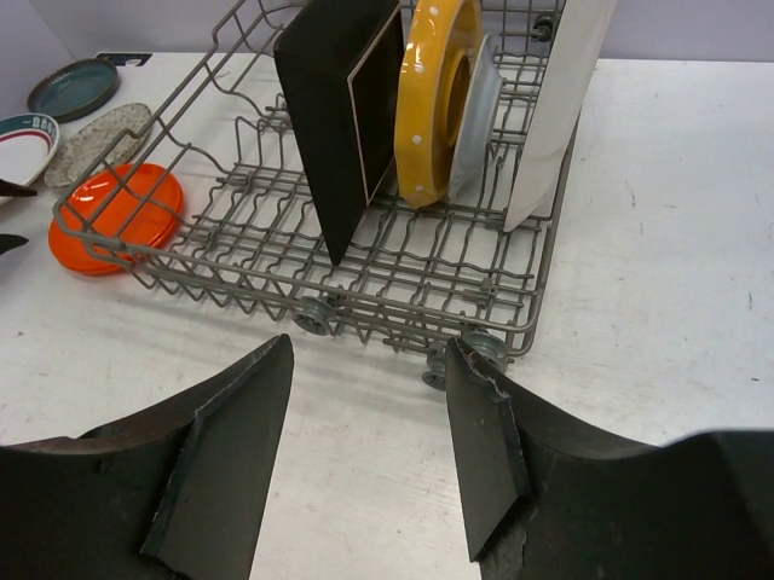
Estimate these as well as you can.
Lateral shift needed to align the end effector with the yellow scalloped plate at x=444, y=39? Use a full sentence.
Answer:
The side offset from the fingertips to the yellow scalloped plate works out to 45 millimeters right.
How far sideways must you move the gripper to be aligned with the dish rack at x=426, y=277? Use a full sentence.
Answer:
The lateral shift required before the jaws line up with the dish rack is 40 millimeters right.
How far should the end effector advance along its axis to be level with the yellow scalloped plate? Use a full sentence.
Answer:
The along-axis distance from the fingertips to the yellow scalloped plate works out to 272 millimeters.
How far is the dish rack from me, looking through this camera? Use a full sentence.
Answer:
Measured from the camera, the dish rack is 434 millimeters away.
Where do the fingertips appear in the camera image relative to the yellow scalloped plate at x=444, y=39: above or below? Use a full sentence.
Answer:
The fingertips appear below the yellow scalloped plate at x=444, y=39 in the camera image.
